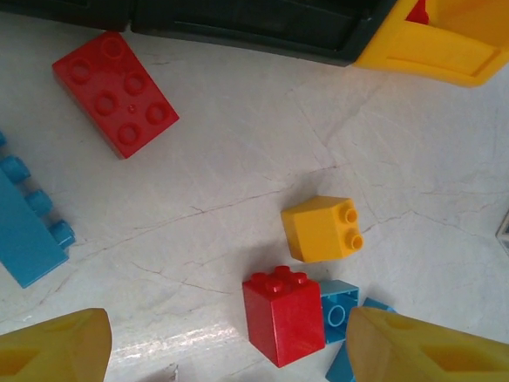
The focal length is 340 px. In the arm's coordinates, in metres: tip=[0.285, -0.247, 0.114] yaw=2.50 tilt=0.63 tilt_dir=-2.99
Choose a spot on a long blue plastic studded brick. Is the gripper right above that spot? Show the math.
Long blue plastic studded brick: at (3, 200)
Going straight down, the gripper lands at: (143, 263)
Error right in the picture ≈ -0.057 m
Error up in the picture ≈ 0.035 m
Picture right, in the arm's axes = (cos(yaw), sin(yaw)) = (cos(2.50), sin(2.50)) = (-0.801, 0.598)
Picture up, in the arm's axes = (-sin(yaw), cos(yaw)) = (-0.598, -0.801)
Move = error right × picture right + error up × picture up = -0.057 × (-0.801, 0.598) + 0.035 × (-0.598, -0.801) = (0.025, -0.062) m
New position = tip + move = (0.285, -0.247) + (0.025, -0.062) = (0.310, -0.309) m
Length of the move = √(0.025² + (-0.062)²) = 0.067 m
Lined up (within 0.02 m)? 0.067 ≥ 0.02, so no
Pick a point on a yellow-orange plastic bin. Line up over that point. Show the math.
Yellow-orange plastic bin: at (439, 44)
Going straight down, the gripper lands at: (143, 263)
Error right in the picture ≈ 0.162 m
Error up in the picture ≈ 0.121 m
Picture right, in the arm's axes = (cos(yaw), sin(yaw)) = (cos(2.50), sin(2.50)) = (-0.801, 0.598)
Picture up, in the arm's axes = (-sin(yaw), cos(yaw)) = (-0.598, -0.801)
Move = error right × picture right + error up × picture up = 0.162 × (-0.801, 0.598) + 0.121 × (-0.598, -0.801) = (-0.202, 0.000) m
New position = tip + move = (0.285, -0.247) + (-0.202, 0.000) = (0.083, -0.247) m
Length of the move = √((-0.202)² + 0.000²) = 0.202 m
Lined up to begin with (within 0.02 m)? 0.202 ≥ 0.02, so no
